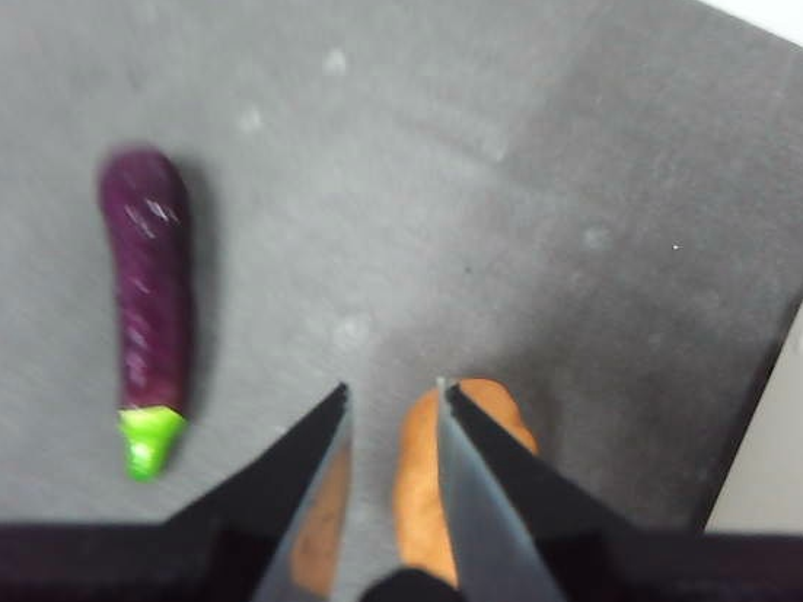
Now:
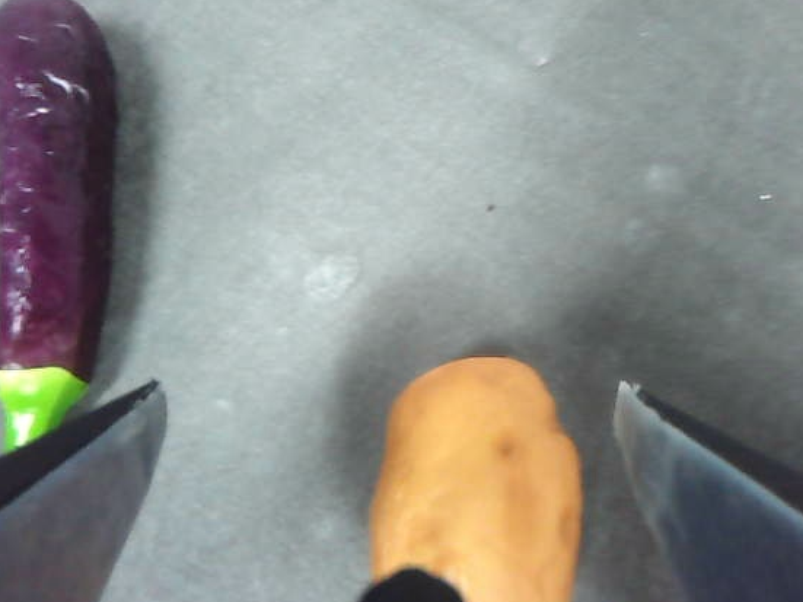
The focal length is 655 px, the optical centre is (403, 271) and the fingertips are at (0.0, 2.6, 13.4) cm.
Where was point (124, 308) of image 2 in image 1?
[203, 363]
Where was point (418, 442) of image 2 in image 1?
[422, 442]
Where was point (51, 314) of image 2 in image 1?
[161, 371]
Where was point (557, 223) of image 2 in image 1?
[519, 279]
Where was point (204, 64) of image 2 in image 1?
[249, 182]
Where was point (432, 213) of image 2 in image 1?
[424, 278]
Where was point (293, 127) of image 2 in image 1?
[317, 223]
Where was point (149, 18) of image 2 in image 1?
[207, 150]
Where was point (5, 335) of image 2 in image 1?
[130, 388]
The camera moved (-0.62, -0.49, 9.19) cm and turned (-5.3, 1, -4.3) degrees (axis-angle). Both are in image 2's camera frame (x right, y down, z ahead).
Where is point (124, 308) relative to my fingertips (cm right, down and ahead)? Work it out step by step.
Match in image 1: (203, 363)
Lens distortion: small
Without the rotation = (203, 363) rotated by (5.3, -1, 4.3) degrees = (188, 287)
Shift in x = 188 - 124 = 64 px
Pixels from centre = 188 - 403 = -215 px
Depth = (focal length · move right - pixels from centre · move ahead) / shift = (655 · (-0.62) - (-215) · 9.19) / 64 = (-406.1 - (-1975.85)) / 64 = 1569.75 / 64 = 24.5 cm
Right of the camera = (x - centre x) · depth / focal length = (124 - 403) · 24.5 / 655 = -10.4 cm
Down from the camera = (y - centre y) · depth / focal length = (308 - 271) · 24.5 / 655 = 1.4 cm
From the fingertips = (right, down, depth) - fingertips = (-10.4, 1.4, 24.5) - (0.0, 2.6, 13.4) = (-10.4, -1.2, 11.1) cm
If I closed now, would that point be between the fingertips? no
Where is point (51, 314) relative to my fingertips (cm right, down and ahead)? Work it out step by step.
Match in image 1: (161, 371)
Lens distortion: small
Without the rotation = (161, 371) rotated by (5.3, -1, 4.3) degrees = (145, 291)
Shift in x = 145 - 51 = 94 px
Pixels from centre = 145 - 403 = -258 px
Depth = (focal length · move right - pixels from centre · move ahead) / shift = (655 · (-0.62) - (-258) · 9.19) / 94 = (-406.1 - (-2371.02)) / 94 = 1964.92 / 94 = 20.9 cm
Right of the camera ≈ -11.1 cm
Down from the camera ≈ 1.3 cm
From the fingertips = (right, down, depth) - fingertips = (-11.1, 1.3, 20.9) - (0.0, 2.6, 13.4) = (-11.1, -1.3, 7.5) cm
If I closed now, would that point be between the fingertips? no
